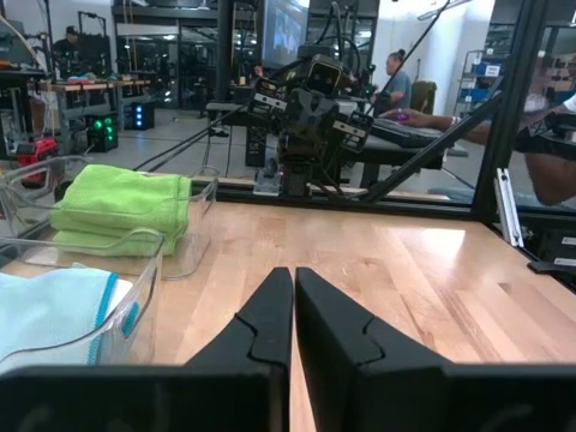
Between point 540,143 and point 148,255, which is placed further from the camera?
point 540,143

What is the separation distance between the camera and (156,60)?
16.088ft

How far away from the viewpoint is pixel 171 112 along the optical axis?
5.226 metres

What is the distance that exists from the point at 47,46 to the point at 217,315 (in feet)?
15.452

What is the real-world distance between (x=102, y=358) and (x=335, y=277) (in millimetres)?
318

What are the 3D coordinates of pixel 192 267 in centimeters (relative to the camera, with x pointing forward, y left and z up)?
(49.7, 12.5, -6.6)

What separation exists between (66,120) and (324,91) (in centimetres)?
422.2

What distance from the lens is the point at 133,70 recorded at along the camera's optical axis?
4.895 meters

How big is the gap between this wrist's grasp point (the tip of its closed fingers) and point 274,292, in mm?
23

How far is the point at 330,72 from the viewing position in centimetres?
58.7

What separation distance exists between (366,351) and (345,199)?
28.06 inches

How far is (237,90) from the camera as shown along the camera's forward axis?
1.262m

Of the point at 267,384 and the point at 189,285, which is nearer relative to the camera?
the point at 267,384

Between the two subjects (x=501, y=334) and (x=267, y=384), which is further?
(x=501, y=334)

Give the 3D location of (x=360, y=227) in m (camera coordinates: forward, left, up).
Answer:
(0.688, -0.125, -0.020)

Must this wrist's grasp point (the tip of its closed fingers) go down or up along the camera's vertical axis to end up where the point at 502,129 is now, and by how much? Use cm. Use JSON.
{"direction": "up", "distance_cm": 17.3}

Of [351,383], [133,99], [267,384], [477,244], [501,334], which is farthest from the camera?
[133,99]

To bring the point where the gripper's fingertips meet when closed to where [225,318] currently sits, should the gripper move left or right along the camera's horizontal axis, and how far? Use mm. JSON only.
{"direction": "left", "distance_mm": 67}

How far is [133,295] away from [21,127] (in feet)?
14.592

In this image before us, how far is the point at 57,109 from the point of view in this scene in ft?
12.583

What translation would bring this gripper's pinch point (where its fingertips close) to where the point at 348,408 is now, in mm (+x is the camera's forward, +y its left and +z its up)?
(-45, -9, -12)

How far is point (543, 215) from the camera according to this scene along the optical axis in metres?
0.781

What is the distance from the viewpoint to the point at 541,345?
0.411 metres

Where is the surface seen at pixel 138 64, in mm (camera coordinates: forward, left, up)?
(4889, 1936, 1966)

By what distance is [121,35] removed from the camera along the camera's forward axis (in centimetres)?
474.9

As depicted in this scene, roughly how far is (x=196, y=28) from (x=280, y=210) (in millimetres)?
4856

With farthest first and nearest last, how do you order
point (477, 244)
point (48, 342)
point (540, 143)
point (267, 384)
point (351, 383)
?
1. point (540, 143)
2. point (477, 244)
3. point (48, 342)
4. point (351, 383)
5. point (267, 384)
